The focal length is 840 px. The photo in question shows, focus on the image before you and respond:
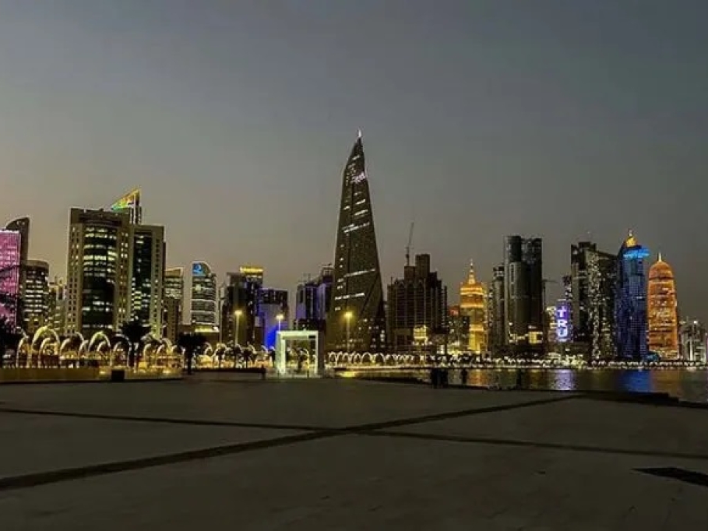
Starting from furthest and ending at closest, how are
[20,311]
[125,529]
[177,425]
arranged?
[20,311] > [177,425] > [125,529]

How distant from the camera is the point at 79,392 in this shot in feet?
130

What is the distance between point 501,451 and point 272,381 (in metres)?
44.4

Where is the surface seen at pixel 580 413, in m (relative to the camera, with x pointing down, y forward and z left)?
(4.81, 27.34, -7.39)

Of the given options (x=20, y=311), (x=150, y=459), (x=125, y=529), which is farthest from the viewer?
(x=20, y=311)

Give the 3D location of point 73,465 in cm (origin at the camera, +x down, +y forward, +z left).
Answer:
(302, 1275, 422)

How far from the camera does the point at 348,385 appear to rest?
2162 inches

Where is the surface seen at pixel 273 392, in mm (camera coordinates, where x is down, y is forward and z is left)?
(6049, 40023, 3804)

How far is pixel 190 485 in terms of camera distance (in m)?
11.0

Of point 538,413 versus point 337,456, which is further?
point 538,413

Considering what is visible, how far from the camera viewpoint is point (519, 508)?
9.59 meters

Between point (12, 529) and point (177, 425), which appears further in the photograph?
point (177, 425)

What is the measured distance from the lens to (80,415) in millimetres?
23856

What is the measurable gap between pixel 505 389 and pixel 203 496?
37.7 meters

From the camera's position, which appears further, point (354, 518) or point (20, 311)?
point (20, 311)

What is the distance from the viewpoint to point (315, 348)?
70.1 m

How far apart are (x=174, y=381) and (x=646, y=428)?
44289 mm

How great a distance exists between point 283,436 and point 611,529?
9.92 m

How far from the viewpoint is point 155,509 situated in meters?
9.30

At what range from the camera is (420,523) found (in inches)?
340

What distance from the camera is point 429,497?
33.6 ft

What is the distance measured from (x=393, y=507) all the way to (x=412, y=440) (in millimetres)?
7855

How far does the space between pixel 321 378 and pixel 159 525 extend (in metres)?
60.6
